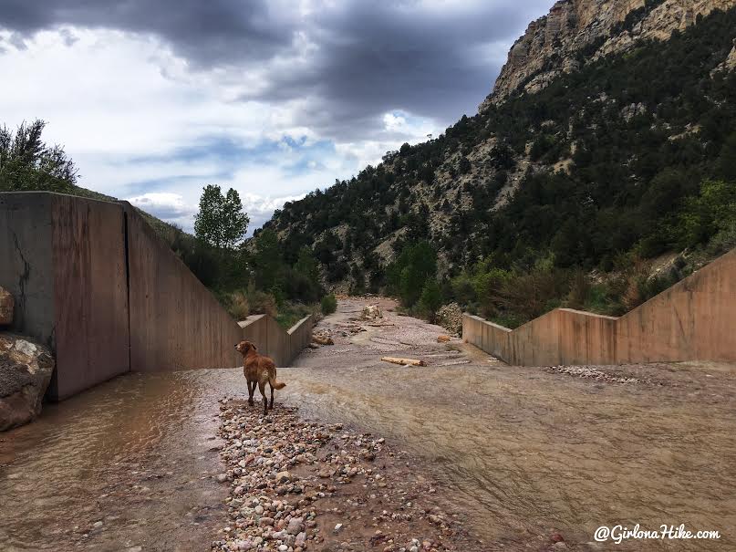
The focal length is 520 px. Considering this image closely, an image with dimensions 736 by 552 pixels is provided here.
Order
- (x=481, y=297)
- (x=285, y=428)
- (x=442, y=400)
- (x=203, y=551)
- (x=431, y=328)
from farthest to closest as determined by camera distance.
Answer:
(x=431, y=328), (x=481, y=297), (x=442, y=400), (x=285, y=428), (x=203, y=551)

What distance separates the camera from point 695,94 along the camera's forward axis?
44.1 meters

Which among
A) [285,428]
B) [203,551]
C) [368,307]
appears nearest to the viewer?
[203,551]

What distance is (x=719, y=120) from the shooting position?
36094 millimetres

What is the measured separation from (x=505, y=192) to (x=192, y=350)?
2180 inches

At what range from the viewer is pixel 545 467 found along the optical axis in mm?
4574

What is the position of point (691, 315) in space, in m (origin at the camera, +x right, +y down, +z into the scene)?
(5.91, 0.72, 9.56)

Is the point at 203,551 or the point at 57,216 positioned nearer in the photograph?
the point at 203,551

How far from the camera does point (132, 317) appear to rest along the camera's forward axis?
24.7 ft

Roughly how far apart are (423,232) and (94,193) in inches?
1657

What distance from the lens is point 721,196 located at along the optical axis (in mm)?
12867

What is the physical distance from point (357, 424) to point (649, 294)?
833 cm

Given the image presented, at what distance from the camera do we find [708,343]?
942cm

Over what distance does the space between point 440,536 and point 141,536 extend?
1.88m

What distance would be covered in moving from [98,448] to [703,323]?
973 cm

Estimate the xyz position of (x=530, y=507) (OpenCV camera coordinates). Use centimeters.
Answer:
(118, 168, 380)

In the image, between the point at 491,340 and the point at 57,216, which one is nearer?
the point at 57,216

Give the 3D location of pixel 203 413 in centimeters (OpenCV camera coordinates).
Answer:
(-185, 155, 589)

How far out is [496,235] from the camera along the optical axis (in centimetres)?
4600

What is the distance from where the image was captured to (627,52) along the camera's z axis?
218 feet

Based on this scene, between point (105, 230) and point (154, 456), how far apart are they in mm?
3609

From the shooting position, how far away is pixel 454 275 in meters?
51.4

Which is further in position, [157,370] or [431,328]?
[431,328]
